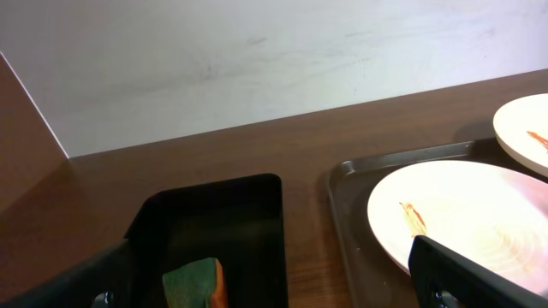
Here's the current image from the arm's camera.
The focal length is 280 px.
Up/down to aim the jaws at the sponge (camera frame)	Down
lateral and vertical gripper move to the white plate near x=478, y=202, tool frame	Right by 0.227 meters, then down by 0.111 meters
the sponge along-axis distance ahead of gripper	0.104 meters
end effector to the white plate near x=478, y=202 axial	0.182 meters
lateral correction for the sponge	Left
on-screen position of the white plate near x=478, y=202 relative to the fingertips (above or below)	Above
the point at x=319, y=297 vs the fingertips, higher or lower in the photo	Lower
